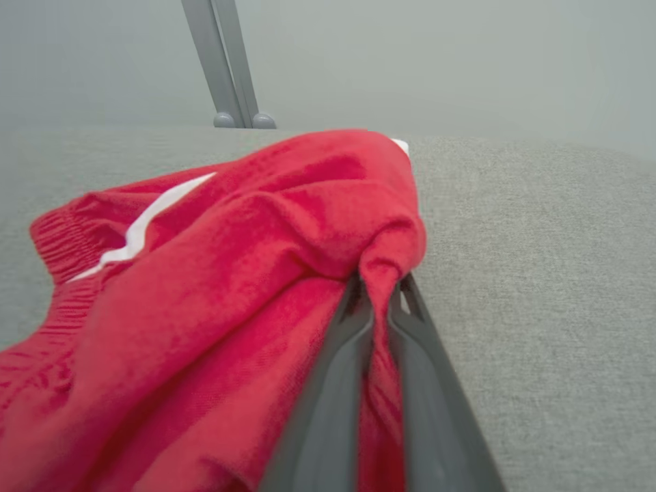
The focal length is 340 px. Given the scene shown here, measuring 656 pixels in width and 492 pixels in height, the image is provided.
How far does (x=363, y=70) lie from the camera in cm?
50.8

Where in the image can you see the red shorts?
(218,273)

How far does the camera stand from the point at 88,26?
53.4cm

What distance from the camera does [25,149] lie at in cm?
29.5

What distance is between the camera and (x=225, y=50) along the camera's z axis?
0.528 metres

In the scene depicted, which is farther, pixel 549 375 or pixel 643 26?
pixel 643 26

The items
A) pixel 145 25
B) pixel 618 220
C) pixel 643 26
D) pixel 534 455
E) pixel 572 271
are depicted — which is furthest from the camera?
pixel 145 25

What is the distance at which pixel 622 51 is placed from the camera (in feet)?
1.370

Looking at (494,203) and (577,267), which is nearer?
(577,267)

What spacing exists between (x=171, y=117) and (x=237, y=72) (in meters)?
0.158

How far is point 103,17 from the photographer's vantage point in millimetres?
519

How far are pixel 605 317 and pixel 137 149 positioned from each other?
0.336 meters

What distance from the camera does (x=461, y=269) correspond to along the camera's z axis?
177mm

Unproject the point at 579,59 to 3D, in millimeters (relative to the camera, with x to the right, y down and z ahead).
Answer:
(359, -268, 437)

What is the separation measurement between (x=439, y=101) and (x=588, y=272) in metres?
0.428

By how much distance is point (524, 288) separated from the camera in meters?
0.166

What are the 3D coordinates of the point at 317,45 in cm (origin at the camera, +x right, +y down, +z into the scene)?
(-1.4, -29.4, 49.6)

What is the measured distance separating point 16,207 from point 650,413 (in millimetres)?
363
